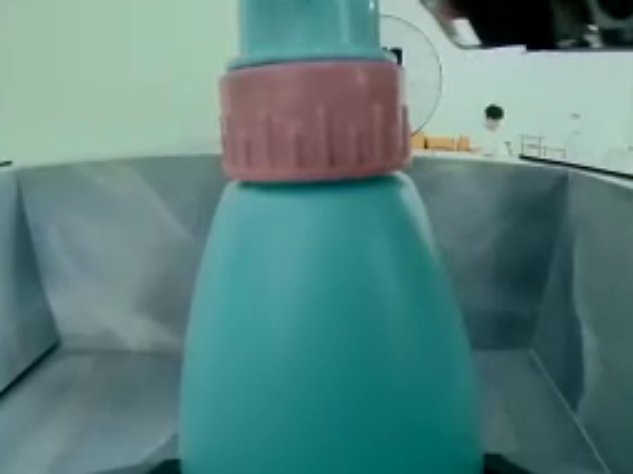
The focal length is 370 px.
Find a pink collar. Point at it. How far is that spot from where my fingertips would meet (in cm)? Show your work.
Where the fingertips would meet: pixel (356, 447), depth ≈ 11.0 cm
Pink collar: pixel (311, 125), depth ≈ 5.3 cm
Forward = object depth - fingertip depth = 5.3 - 11.0 = -5.7 cm
Right of the fingertips ≈ -1.1 cm
Down from the fingertips ≈ -7.6 cm
Straight-line distance = √(forward² + right² + down²) = √((-5.7)² + (-1.1)² + (-7.6)²) = 9.6 cm
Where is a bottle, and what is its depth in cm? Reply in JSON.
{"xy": [333, 415], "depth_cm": 5.6}
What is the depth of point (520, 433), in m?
0.187
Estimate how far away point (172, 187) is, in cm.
21.1
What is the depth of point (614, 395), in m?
0.161
